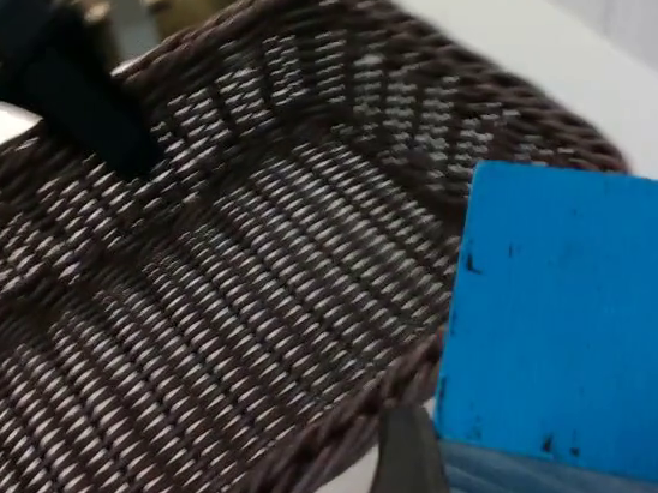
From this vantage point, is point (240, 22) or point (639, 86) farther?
point (639, 86)

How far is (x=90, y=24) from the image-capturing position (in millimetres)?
282

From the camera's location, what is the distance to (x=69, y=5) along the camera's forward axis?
10.57 inches

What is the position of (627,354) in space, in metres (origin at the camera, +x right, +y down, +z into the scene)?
(0.042, 0.015, 0.105)

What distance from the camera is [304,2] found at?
0.350m

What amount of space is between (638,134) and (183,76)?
44.3 cm

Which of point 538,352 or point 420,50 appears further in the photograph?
point 420,50

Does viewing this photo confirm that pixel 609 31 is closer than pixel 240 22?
No

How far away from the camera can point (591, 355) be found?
0.106 m

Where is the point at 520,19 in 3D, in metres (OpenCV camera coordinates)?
(0.193, -0.230, 0.754)

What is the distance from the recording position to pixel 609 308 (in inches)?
4.23

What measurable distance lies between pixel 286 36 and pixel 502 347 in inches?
11.14

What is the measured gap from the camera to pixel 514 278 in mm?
111

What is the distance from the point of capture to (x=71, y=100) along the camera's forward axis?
290 mm

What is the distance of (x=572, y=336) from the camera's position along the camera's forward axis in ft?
0.350

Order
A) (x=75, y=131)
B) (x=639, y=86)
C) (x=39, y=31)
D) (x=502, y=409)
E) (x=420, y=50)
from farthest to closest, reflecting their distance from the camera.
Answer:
1. (x=639, y=86)
2. (x=420, y=50)
3. (x=75, y=131)
4. (x=39, y=31)
5. (x=502, y=409)

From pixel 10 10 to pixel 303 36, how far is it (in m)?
0.148

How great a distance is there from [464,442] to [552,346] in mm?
19

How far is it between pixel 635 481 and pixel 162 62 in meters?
0.270

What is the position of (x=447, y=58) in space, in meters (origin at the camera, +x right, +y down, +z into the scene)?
(0.052, -0.083, 0.324)

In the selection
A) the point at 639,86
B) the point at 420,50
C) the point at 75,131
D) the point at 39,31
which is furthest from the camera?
the point at 639,86

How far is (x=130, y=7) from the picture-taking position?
1.094m
